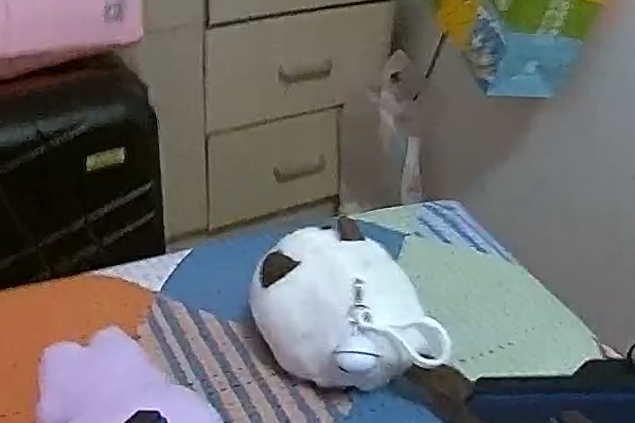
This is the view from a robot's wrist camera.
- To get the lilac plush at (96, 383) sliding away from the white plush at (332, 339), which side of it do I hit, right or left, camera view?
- right
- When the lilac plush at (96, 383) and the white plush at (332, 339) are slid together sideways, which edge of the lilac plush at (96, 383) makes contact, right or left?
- right
